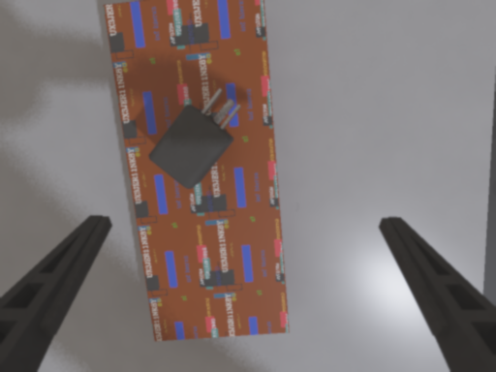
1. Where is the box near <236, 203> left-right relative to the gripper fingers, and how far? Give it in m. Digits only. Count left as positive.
0.006
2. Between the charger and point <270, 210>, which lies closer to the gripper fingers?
charger
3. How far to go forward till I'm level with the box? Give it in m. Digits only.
0.071
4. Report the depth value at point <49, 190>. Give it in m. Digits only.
0.219
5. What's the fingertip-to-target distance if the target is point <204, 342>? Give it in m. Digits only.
0.183
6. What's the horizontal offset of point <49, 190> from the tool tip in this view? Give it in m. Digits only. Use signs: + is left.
0.149
